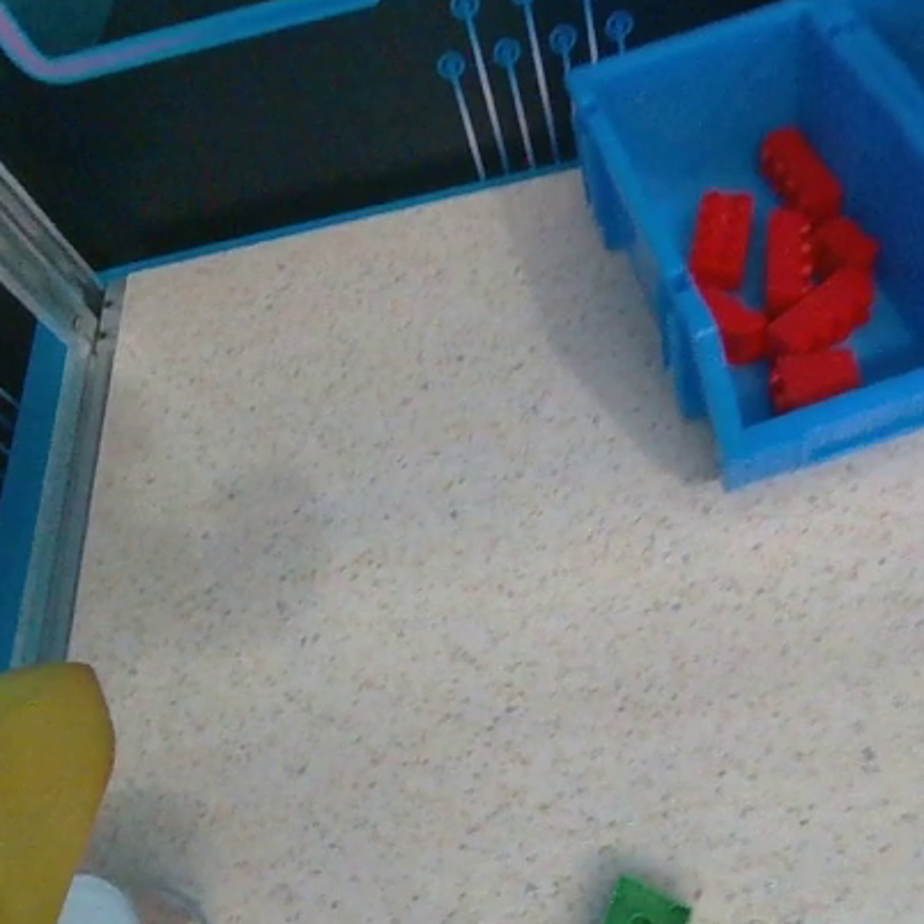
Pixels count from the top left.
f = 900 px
With only the camera's flash lighting them and equally reflective surfaces, which should I tell someone will look brighter, the red lego located at <725, 214> or the green lego located at <649, 906>?
Answer:
the green lego
If you crop this photo from the top edge downward, is the red lego located at <725, 214> the last of the two to be cut away, compared with the green lego located at <649, 906>?
Answer:
no
If you spun the picture half a turn, which of the green lego located at <649, 906> or the red lego located at <725, 214> would sit higher in the frame?
Answer:
the green lego
